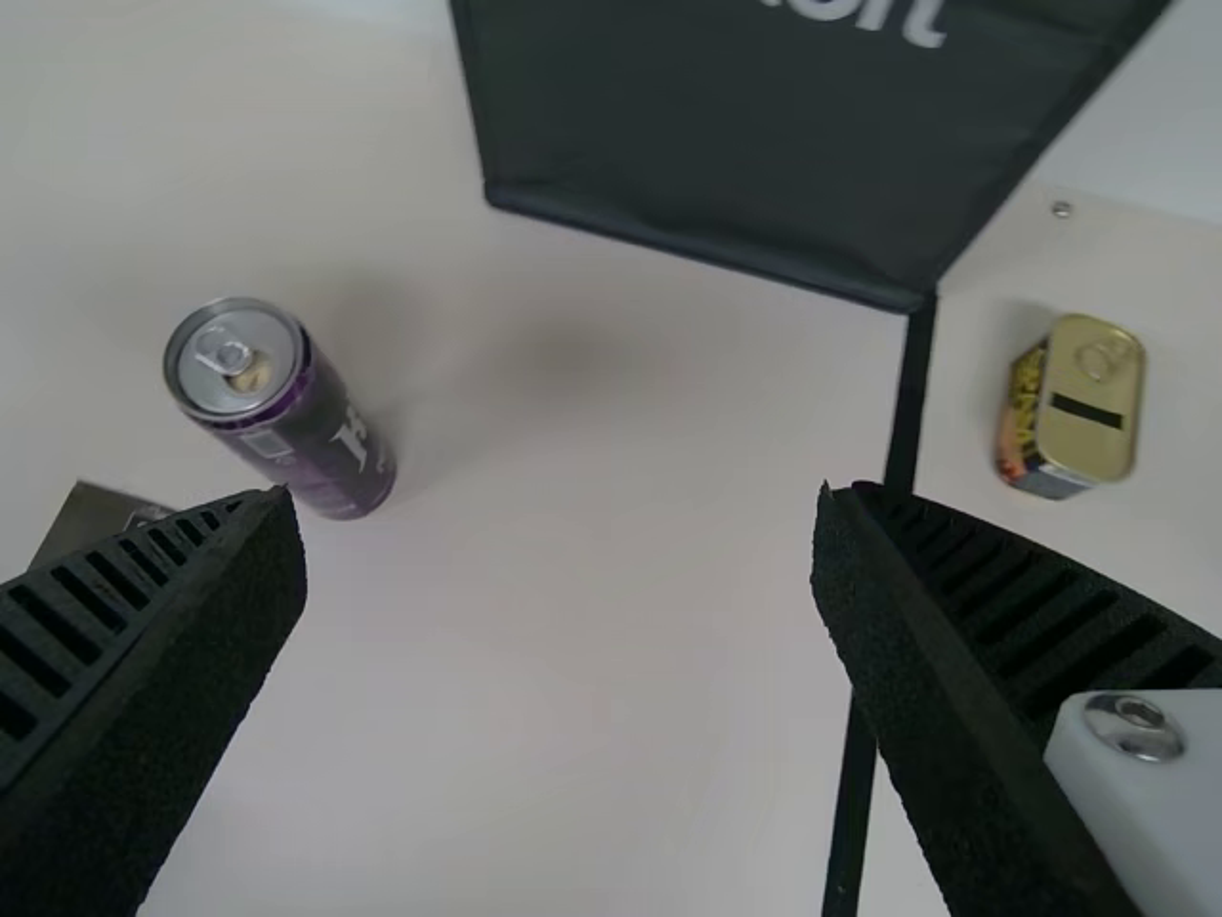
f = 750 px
To push the black strip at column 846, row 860 out of the shot without it ever being centred, should the camera turn left or right?
Left.

For someone behind the camera facing the same way, is the black strip on their right-hand side?
Yes.

